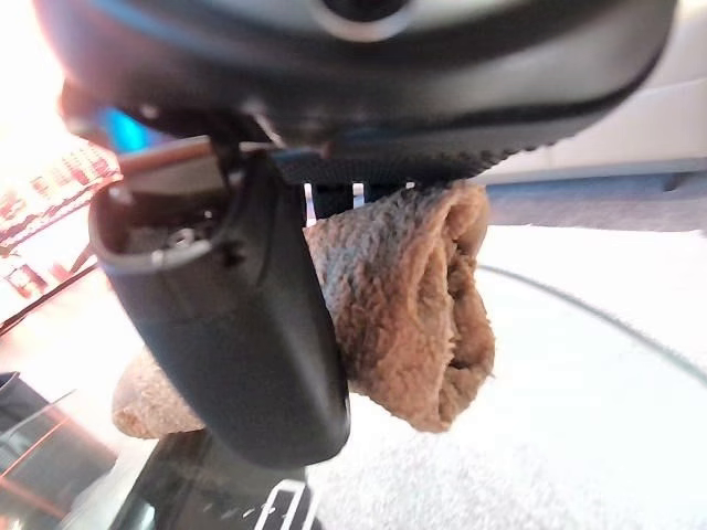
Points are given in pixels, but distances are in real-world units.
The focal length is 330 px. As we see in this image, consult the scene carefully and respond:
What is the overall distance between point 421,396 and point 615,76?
0.229ft

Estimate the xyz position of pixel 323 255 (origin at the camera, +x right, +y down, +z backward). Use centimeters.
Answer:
(-0.8, -0.5, -9.2)

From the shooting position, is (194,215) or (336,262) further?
(336,262)

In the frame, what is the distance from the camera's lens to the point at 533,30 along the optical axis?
0.156ft

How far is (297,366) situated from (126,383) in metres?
0.128

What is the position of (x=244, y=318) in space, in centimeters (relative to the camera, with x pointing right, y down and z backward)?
(-2.1, 0.8, -6.5)

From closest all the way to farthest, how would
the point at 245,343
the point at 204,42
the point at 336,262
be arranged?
the point at 204,42 < the point at 245,343 < the point at 336,262

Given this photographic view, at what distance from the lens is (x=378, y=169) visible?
73mm

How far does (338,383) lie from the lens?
3.17 inches

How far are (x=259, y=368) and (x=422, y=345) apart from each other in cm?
3.6

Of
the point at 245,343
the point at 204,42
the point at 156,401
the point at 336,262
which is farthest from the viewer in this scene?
the point at 156,401

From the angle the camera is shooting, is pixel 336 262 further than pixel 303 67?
Yes

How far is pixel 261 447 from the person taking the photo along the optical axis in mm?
80

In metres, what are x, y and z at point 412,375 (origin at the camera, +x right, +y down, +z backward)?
(0.014, 0.023, -0.077)

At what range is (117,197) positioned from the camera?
5.8 cm

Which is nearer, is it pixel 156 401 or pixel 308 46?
pixel 308 46

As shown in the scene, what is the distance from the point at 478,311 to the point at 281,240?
51 millimetres

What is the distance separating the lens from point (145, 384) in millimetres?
145

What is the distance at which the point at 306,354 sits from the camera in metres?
0.075

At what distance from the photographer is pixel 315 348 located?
0.250 feet

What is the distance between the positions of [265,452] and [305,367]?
0.083 feet

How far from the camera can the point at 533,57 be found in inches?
1.98
